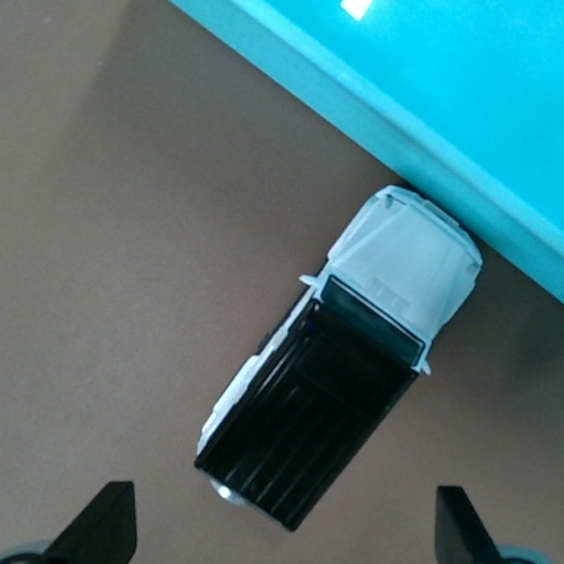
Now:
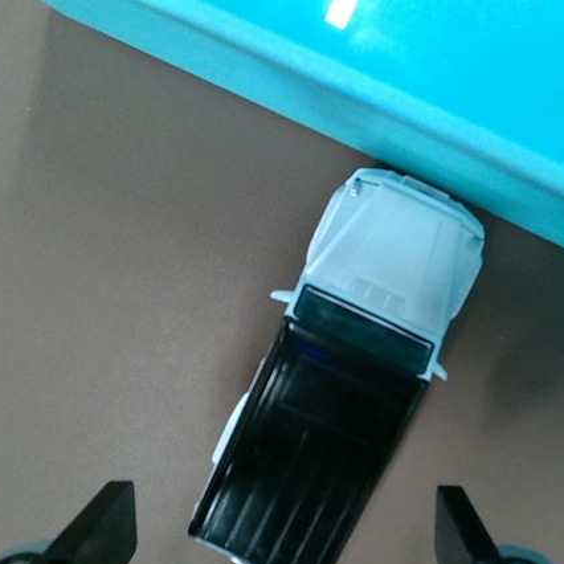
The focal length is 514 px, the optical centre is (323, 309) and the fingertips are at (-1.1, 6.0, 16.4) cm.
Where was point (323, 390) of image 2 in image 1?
[333, 364]
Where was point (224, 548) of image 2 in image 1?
[222, 482]
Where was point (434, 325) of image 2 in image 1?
[428, 328]
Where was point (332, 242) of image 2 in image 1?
[359, 244]
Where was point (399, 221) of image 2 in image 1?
[416, 238]
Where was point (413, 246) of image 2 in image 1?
[424, 261]
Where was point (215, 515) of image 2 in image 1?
[219, 454]
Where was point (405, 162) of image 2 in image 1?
[428, 187]
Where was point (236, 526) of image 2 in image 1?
[236, 465]
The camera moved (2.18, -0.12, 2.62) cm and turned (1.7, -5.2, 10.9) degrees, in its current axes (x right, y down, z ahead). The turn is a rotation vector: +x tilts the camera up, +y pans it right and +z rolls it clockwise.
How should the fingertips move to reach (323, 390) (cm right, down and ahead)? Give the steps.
In image 1: (333, 364)
Lens distortion: small
With the camera's turn undone = (333, 364) rotated by (-1.7, 5.2, -10.9) degrees = (392, 372)
Parallax in x = 392 - 323 = 69 px
Pixels from centre = 392 - 323 = 69 px
Depth = (focal length * move right - pixels from centre * move ahead) / parallax = (514 * 2.18 - 69 * 2.62) / 69 = (1120.52 - 180.78) / 69 = 939.74 / 69 = 13.6 cm
Right of the camera = (x - centre x) * depth / focal length = (323 - 323) * 13.6 / 514 = 0.0 cm
Down from the camera = (y - centre y) * depth / focal length = (390 - 309) * 13.6 / 514 = 2.1 cm
From the fingertips = (right, down, depth) - fingertips = (0.0, 2.1, 13.6) - (-1.1, 6.0, 16.4) = (1.1, -3.9, -2.8) cm
Is that point where the fingertips would close? no
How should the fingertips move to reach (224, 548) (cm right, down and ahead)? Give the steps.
In image 1: (222, 482)
Lens distortion: small
With the camera's turn undone = (222, 482) rotated by (-1.7, 5.2, -10.9) degrees = (304, 509)
Parallax in x = 304 - 224 = 80 px
Pixels from centre = 304 - 323 = -19 px
Depth = (focal length * move right - pixels from centre * move ahead) / parallax = (514 * 2.18 - (-19) * 2.62) / 80 = (1120.52 - (-49.78)) / 80 = 1170.3 / 80 = 14.6 cm
Right of the camera = (x - centre x) * depth / focal length = (224 - 323) * 14.6 / 514 = -2.8 cm
Down from the camera = (y - centre y) * depth / focal length = (548 - 309) * 14.6 / 514 = 6.8 cm
From the fingertips = (right, down, depth) - fingertips = (-2.8, 6.8, 14.6) - (-1.1, 6.0, 16.4) = (-1.7, 0.8, -1.8) cm
Is that point where the fingertips would close? yes
